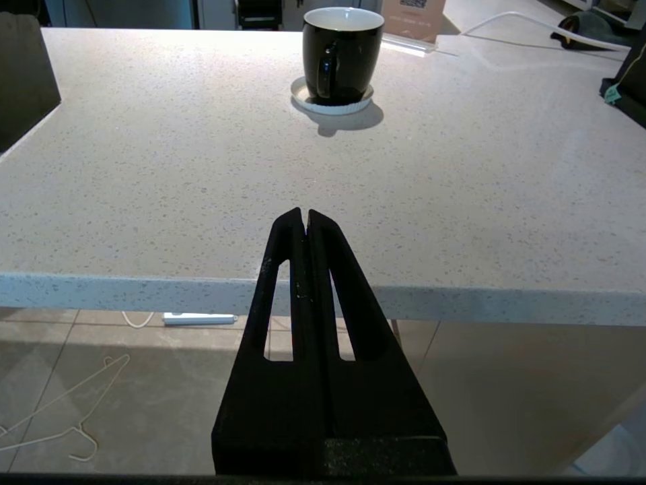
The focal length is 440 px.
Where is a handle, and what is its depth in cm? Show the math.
Pixel: (328, 66)
Endpoints: (322, 97), (331, 44)
Size in the image = sqrt((331 - 322)**2 + (97 - 44)**2) = 54 px
True size ~ 5.7 cm
Depth = focal length * true size / size in the image = 440 * 5.7 / 54 = 46.4 cm
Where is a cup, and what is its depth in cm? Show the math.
Pixel: (342, 29)
Endpoints: (303, 56), (377, 56)
Size in the image = 377 - 303 = 74 px
True size ~ 8.2 cm
Depth = focal length * true size / size in the image = 440 * 8.2 / 74 = 48.8 cm
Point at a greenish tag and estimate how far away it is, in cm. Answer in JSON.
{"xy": [612, 95], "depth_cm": 55.0}
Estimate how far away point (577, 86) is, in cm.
60.0
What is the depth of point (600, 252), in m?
0.351
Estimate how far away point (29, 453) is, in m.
1.062
